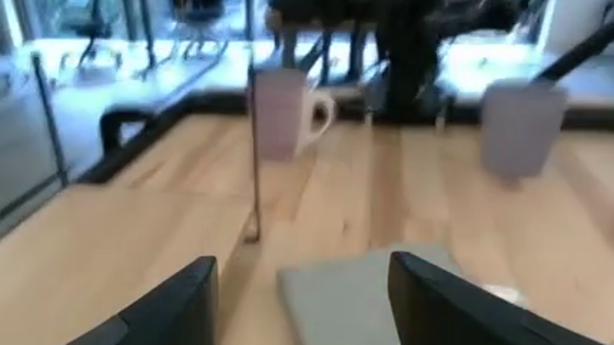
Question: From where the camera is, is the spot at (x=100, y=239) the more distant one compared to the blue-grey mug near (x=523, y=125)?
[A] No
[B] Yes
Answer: [A]

